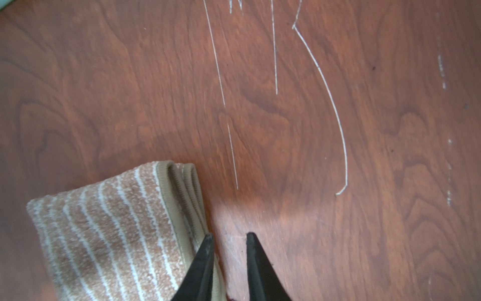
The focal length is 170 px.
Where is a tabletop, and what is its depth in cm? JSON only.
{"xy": [338, 130], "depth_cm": 12.0}
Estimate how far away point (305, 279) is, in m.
0.128
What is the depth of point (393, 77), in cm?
11.5
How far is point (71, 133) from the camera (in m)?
0.140
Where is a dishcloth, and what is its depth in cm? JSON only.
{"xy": [109, 234], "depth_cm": 12.3}
